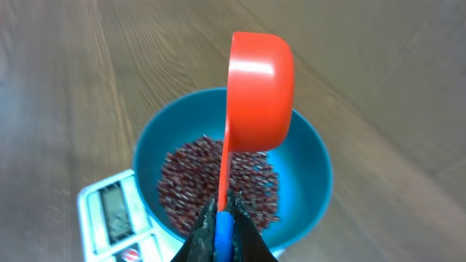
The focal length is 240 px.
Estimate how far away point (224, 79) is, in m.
0.440
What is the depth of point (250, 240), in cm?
6.4
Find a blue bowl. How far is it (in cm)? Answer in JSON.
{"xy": [191, 116], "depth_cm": 25.9}
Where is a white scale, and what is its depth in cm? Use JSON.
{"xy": [124, 236], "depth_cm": 22.7}
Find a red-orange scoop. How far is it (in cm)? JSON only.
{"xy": [261, 71], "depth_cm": 10.0}
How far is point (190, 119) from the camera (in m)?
0.260
